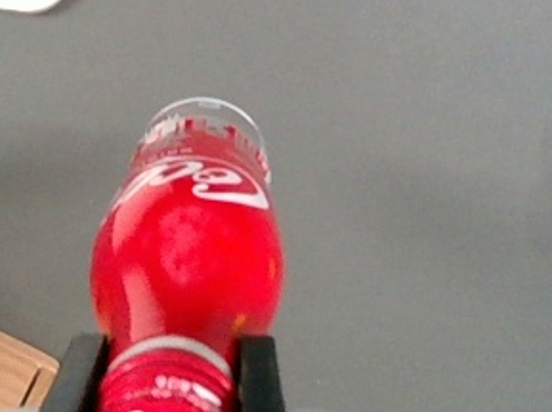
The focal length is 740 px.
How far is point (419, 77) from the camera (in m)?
0.534
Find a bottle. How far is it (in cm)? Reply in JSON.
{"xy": [190, 266], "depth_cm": 17.4}
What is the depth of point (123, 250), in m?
0.182
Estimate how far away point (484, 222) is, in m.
0.558
